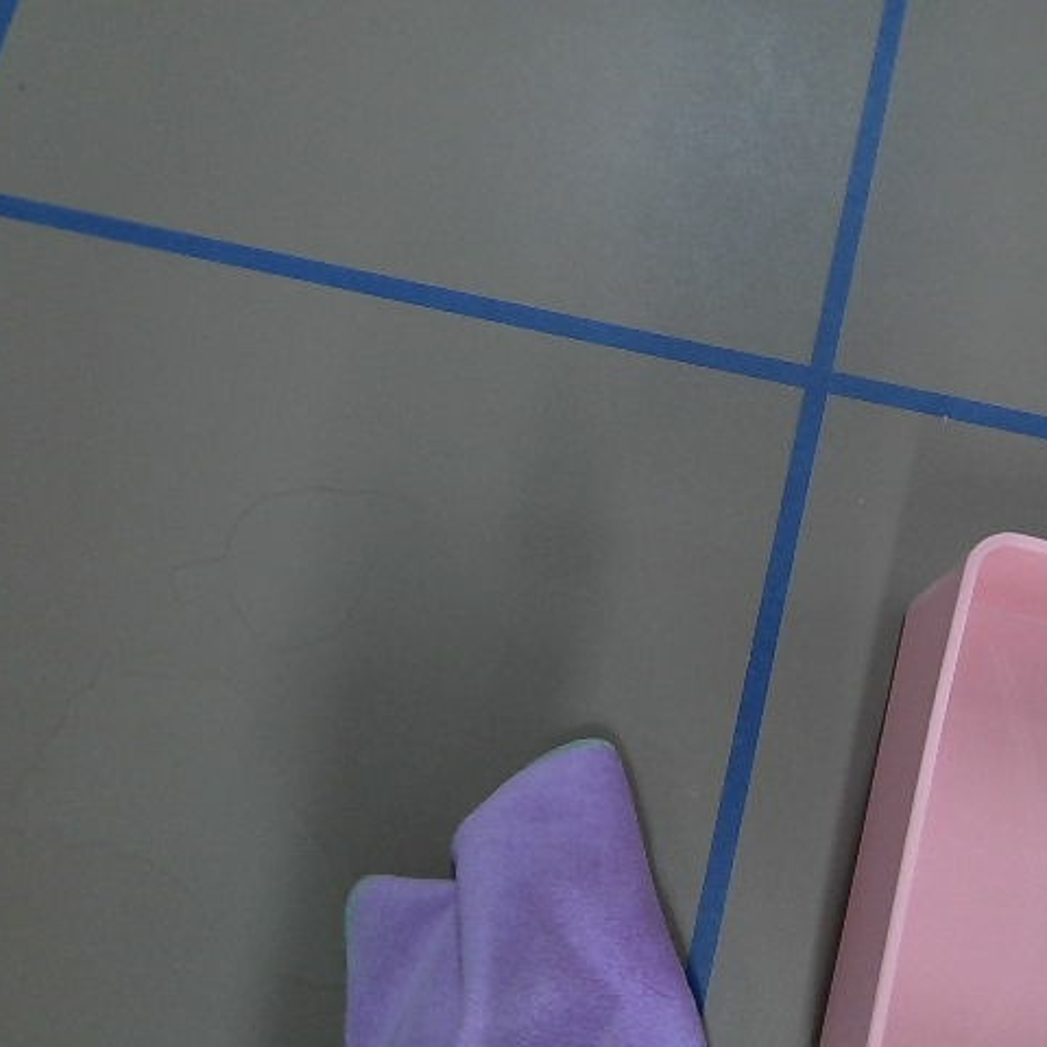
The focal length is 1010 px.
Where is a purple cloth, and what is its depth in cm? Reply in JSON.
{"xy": [535, 949], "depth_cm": 33.5}
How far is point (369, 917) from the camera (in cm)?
38.2
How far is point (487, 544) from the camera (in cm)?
42.4
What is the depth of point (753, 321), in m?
0.439
